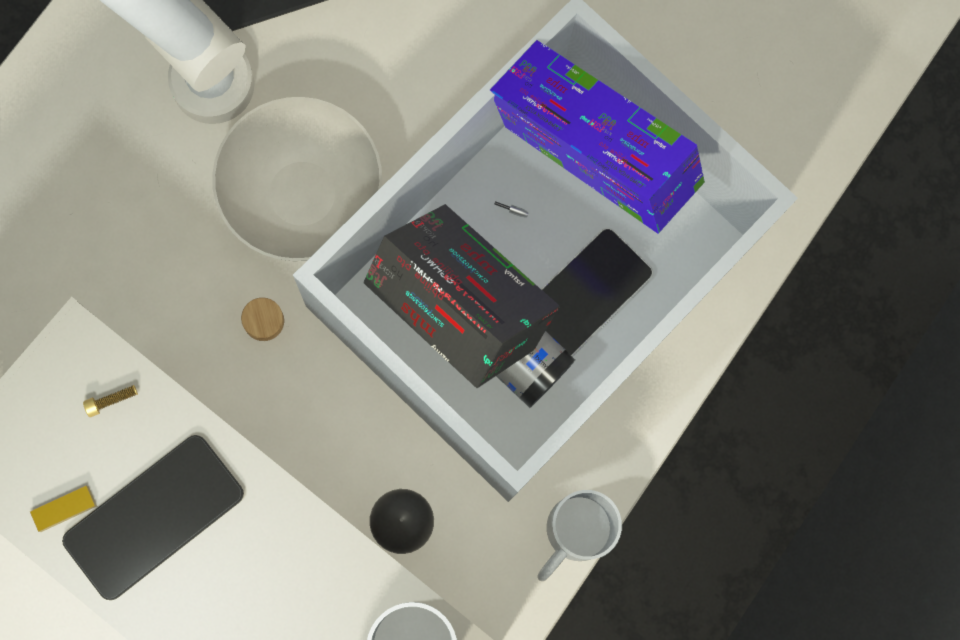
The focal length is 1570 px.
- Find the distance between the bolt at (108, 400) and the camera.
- Roughly 1.34 m.
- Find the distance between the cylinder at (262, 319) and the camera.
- Roughly 1.65 m.
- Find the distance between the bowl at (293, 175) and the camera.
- Roughly 1.70 m.
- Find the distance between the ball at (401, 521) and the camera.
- Roughly 1.58 m.
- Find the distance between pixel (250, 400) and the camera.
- Roughly 1.66 m.
